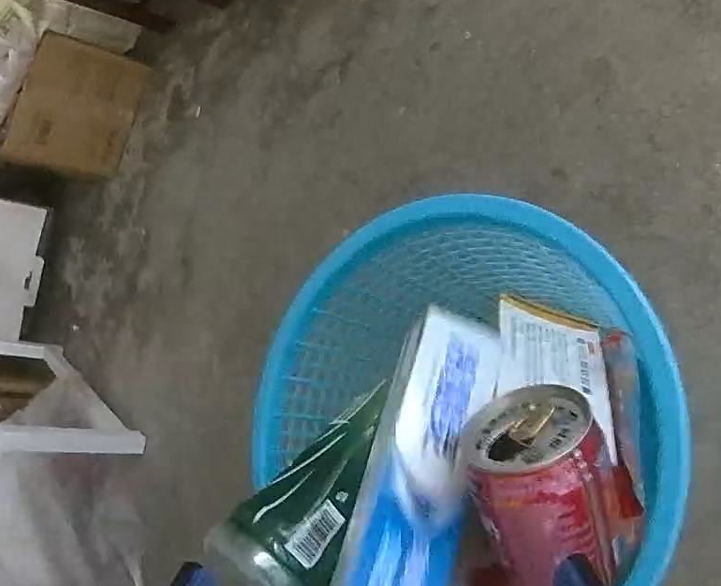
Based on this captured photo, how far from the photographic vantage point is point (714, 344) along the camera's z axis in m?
0.35

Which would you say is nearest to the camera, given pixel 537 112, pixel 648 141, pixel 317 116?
pixel 648 141

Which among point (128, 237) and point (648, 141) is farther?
point (128, 237)

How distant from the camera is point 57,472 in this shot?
3.155 feet

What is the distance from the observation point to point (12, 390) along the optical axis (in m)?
1.25

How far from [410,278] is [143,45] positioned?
1271mm

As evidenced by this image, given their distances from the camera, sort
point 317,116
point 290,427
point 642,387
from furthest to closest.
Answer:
point 317,116 → point 290,427 → point 642,387

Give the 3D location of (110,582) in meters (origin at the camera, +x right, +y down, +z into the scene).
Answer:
(-0.449, 0.482, 0.845)

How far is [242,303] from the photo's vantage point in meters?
0.74

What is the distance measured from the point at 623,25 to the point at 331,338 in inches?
15.66

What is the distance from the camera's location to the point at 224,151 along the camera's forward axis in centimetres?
86.4

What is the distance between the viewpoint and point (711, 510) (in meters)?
0.32

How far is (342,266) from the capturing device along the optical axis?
31.7 centimetres

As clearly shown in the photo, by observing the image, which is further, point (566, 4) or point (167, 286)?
point (167, 286)

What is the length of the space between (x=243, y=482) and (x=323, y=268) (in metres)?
0.45

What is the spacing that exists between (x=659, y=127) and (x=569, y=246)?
0.920ft

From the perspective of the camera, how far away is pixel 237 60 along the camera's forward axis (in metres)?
0.92

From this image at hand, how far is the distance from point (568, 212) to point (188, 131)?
2.406 ft

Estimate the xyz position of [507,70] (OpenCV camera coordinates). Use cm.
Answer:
(14.0, -22.8, 53.4)

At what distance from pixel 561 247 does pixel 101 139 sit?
1.18 meters

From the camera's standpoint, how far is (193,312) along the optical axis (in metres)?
0.83

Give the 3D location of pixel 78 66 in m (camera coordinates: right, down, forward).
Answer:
(-0.600, -0.523, 1.083)
